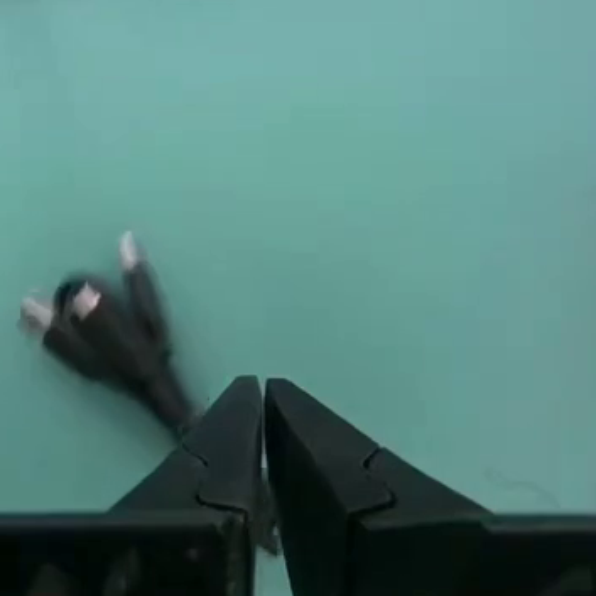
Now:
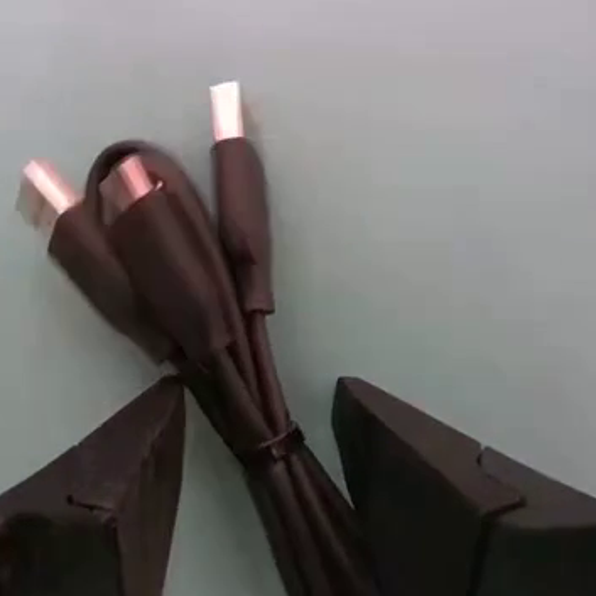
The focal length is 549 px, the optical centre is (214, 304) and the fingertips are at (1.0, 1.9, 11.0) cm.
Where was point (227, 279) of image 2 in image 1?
[144, 339]
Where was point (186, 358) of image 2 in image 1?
[133, 392]
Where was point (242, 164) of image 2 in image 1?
[142, 279]
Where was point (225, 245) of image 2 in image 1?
[139, 319]
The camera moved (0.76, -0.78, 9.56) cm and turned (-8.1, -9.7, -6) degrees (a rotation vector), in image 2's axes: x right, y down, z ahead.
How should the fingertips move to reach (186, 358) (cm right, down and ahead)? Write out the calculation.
Match in image 1: (133, 392)
Lens distortion: small
With the camera's turn undone = (133, 392) rotated by (8.1, 9.7, 6) degrees = (222, 309)
Shift in y = 309 - 358 = -49 px
Pixels from centre = 309 - 304 = 5 px
Depth = (focal length * move down - pixels from centre * move ahead) / shift = (549 * (-0.78) - 5 * 9.56) / (-49) = (-428.22 - 47.8) / (-49) = -476.02 / (-49) = 9.7 cm
Right of the camera = (x - centre x) * depth / focal length = (186 - 214) * 9.7 / 549 = -0.5 cm
Down from the camera = (y - centre y) * depth / focal length = (358 - 304) * 9.7 / 549 = 1.0 cm
Offset = (right, down, depth) - fingertips = (-0.5, 1.0, 9.7) - (1.0, 1.9, 11.0) = (-1.5, -0.9, -1.3) cm
If I closed now, would that point be between the fingertips? maybe
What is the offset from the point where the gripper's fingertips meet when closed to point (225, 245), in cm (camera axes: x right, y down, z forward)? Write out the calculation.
Match in image 1: (139, 319)
Lens distortion: too large to triangulate
Estimated depth ~ 9.9 cm
Right of the camera = (x - centre x) * depth / focal length = (225 - 214) * 9.9 / 549 = 0.2 cm
Down from the camera = (y - centre y) * depth / focal length = (245 - 304) * 9.9 / 549 = -1.1 cm
Offset = (right, down, depth) - fingertips = (0.2, -1.1, 9.9) - (1.0, 1.9, 11.0) = (-0.8, -3.0, -1.1) cm
If I closed now, would that point be between the fingertips? no
